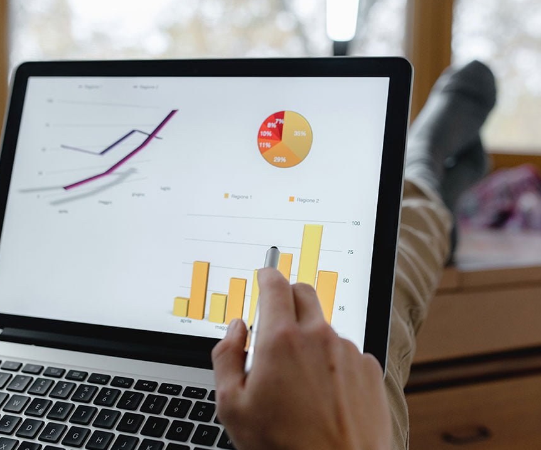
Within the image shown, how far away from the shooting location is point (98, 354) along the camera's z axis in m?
0.44

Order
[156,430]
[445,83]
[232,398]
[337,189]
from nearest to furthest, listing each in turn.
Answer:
1. [232,398]
2. [156,430]
3. [337,189]
4. [445,83]

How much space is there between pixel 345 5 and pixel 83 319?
1.83 ft

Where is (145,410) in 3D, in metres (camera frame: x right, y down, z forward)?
(-0.08, 0.12, 0.37)

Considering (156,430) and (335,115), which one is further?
(335,115)

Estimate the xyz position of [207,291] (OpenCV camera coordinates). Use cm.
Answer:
(-5, 5, 44)

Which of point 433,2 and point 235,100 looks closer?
point 235,100

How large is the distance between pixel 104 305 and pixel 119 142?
5.5 inches

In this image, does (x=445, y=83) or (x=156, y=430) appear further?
(x=445, y=83)

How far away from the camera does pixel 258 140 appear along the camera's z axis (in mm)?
457

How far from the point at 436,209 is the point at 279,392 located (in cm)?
54

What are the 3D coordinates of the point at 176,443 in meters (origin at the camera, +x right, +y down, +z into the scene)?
(-0.06, 0.14, 0.35)

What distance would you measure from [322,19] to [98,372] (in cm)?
118

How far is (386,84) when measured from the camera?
43 cm

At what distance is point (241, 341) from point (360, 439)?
0.27ft

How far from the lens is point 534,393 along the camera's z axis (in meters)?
0.97

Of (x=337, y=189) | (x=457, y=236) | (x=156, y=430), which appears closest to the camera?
(x=156, y=430)

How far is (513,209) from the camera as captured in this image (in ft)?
4.52

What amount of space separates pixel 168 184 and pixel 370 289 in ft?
0.62

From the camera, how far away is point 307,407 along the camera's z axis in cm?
27

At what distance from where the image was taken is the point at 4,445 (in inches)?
13.9

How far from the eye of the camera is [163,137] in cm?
48

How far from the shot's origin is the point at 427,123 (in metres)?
1.01
